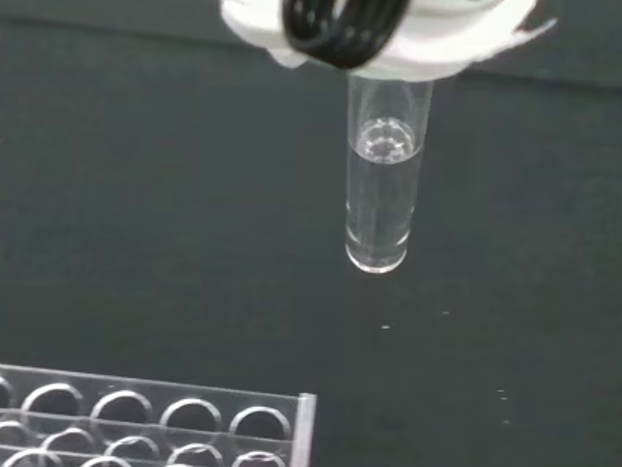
Looking through the camera, the spot at 523,152 is about 507 mm away.
The camera is separated from the spot at 131,39 by 547 mm.
The depth of the spot at 45,365 is 404 mm.
In the real scene, the spot at 130,187 and the spot at 523,152 are separated by 213 mm, point to point.
The 3D distance between the spot at 298,303 and the spot at 131,39 comes to 212 mm.
The real-world distance between the spot at 45,365 and the spot at 413,369 is approximately 163 mm.
The depth at the spot at 130,187 is 473 mm.
